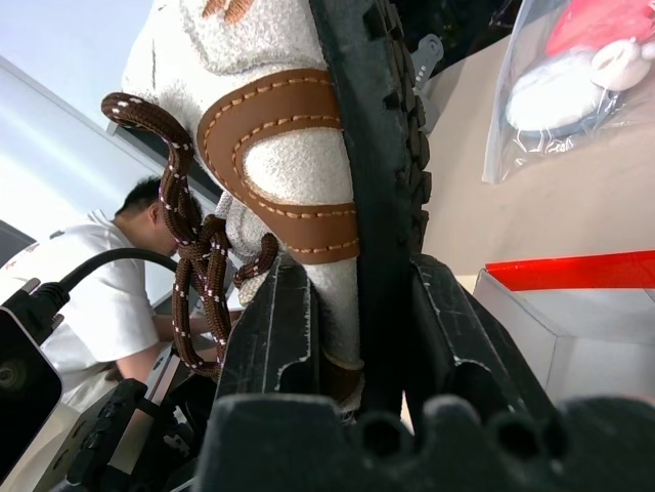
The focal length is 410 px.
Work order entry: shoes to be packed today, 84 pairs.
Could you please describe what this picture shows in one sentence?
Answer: A black gripper holds a whitish shoe with brown trim, dark laces and a black sole above a beige table, with an open box and a clear plastic bag on the right and a person in a white shirt on the left.
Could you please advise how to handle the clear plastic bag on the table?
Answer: Lift it gently, without tearing the plastic.
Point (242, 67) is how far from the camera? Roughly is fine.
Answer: about 0.07 meters
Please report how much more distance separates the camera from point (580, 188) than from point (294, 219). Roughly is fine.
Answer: about 0.24 meters
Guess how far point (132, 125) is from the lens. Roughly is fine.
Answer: about 0.08 meters
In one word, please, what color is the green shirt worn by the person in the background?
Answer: White
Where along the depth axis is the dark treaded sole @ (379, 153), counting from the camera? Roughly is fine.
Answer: about 0.07 meters
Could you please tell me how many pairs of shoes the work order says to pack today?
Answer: The work order says to pack 84 pairs today.
